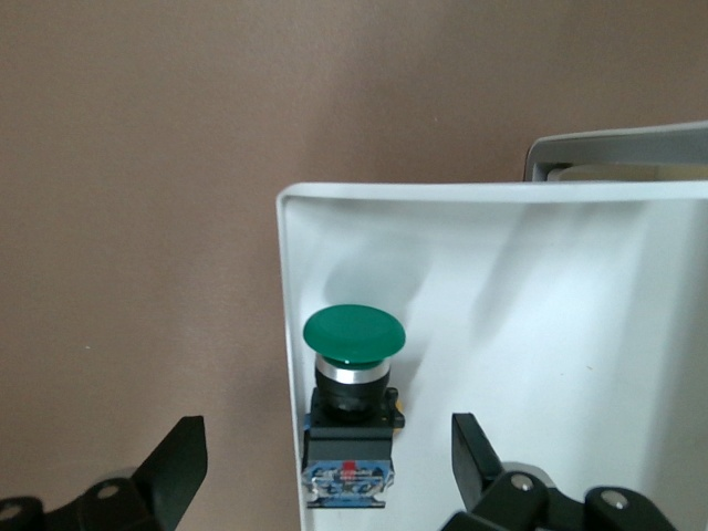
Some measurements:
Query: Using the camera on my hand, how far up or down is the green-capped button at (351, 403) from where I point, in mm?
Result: Up by 11 millimetres.
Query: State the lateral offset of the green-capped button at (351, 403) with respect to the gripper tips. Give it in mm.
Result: Right by 9 millimetres.
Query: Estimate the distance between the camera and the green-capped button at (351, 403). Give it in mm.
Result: 156 millimetres.
